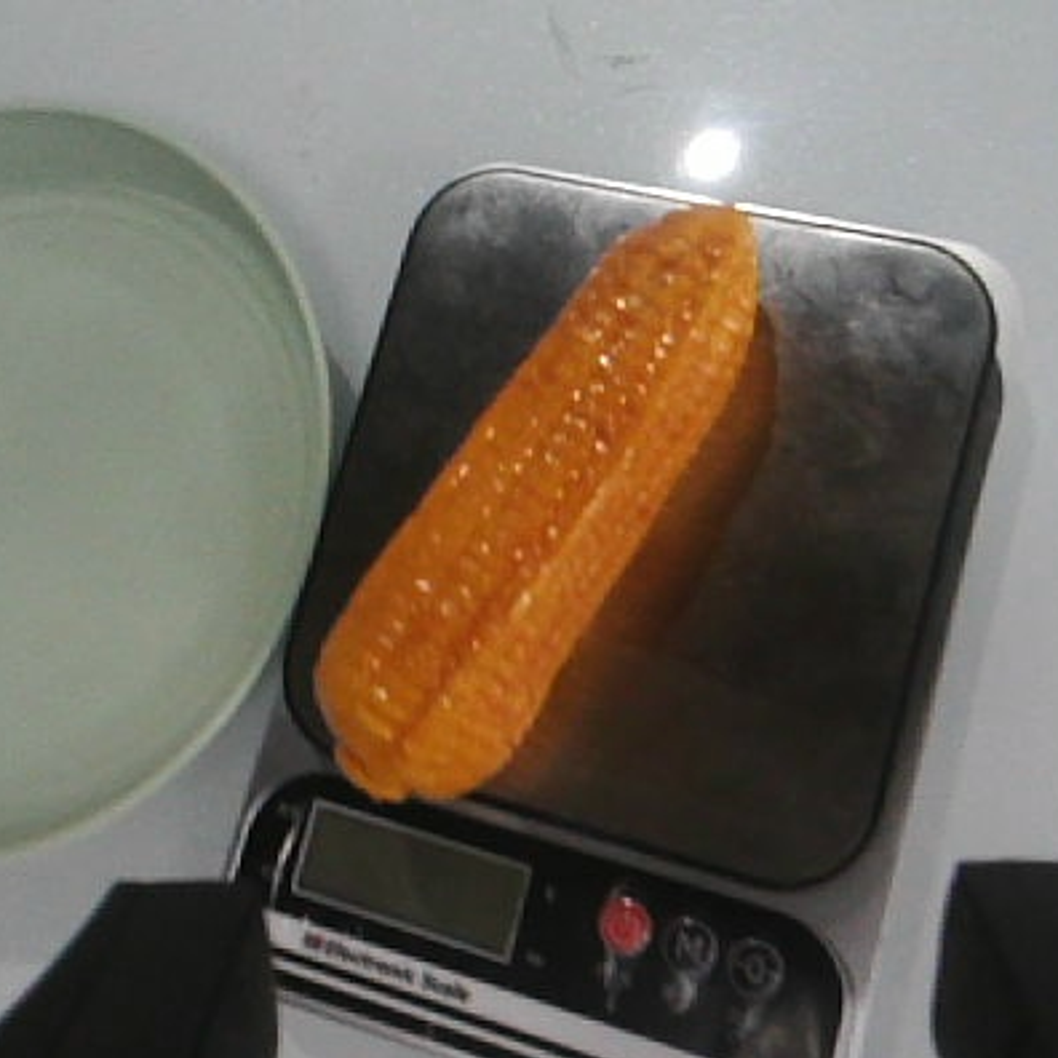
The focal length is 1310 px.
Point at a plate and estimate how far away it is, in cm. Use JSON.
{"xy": [28, 367], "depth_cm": 36.6}
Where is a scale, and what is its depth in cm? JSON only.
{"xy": [631, 928], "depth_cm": 28.8}
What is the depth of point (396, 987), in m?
0.298
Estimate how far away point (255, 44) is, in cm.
37.6
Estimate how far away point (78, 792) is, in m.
0.332
